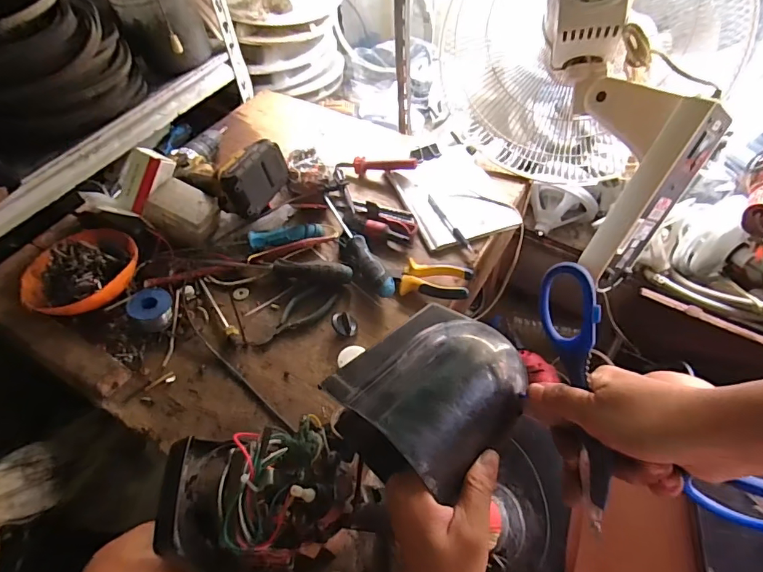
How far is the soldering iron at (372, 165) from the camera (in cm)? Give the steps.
Edge pixels: (334, 166), (416, 166)
True size across the view ≈ 14.0 cm
Size in the image = 416 - 334 = 82 px
Focal length ≈ 460 px
Depth = focal length × true size / size in the image = 460 × 14.0 / 82 = 78.5 cm
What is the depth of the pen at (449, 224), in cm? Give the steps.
Edge pixels: (427, 197), (471, 252)
True size across the view ≈ 10.8 cm
Size in the image = √((471 - 427)² + (252 - 197)²) = 70 px
Depth = focal length × true size / size in the image = 460 × 10.8 / 70 = 71.0 cm
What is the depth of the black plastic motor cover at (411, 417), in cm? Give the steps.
Edge pixels: (365, 463), (507, 338)
True size across the view ≈ 14.0 cm
Size in the image = √((507 - 365)² + (463 - 338)²) = 189 px
Depth = focal length × true size / size in the image = 460 × 14.0 / 189 = 34.1 cm
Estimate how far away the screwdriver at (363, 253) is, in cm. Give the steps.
Edge pixels: (324, 197), (394, 295)
True size across the view ≈ 18.0 cm
Size in the image = √((394 - 324)² + (295 - 197)²) = 120 px
Depth = focal length × true size / size in the image = 460 × 18.0 / 120 = 69.0 cm
